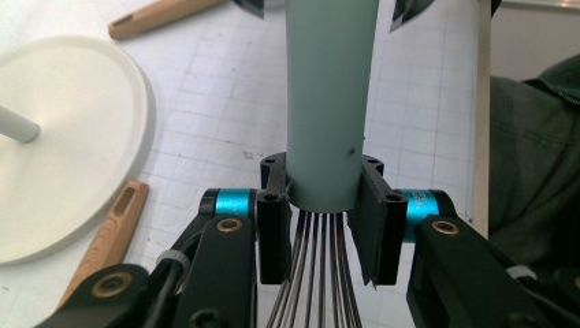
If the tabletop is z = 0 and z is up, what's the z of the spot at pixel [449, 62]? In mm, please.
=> 0 millimetres
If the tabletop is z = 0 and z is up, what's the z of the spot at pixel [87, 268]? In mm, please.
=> 20 millimetres
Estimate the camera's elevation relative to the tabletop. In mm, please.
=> 209 millimetres
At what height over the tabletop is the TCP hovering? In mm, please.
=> 100 millimetres
